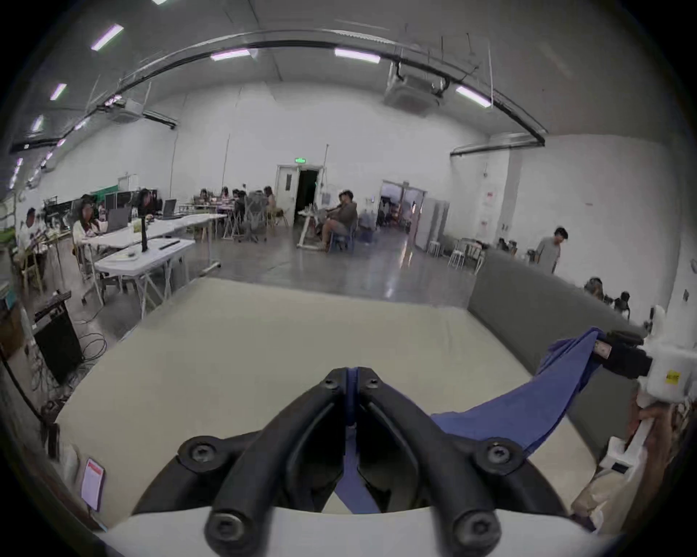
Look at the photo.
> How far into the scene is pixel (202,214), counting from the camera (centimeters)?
about 219.3 centimeters
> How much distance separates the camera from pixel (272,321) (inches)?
about 36.6 inches
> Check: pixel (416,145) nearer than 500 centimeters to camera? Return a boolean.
false
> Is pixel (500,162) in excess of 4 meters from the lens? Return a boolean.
true
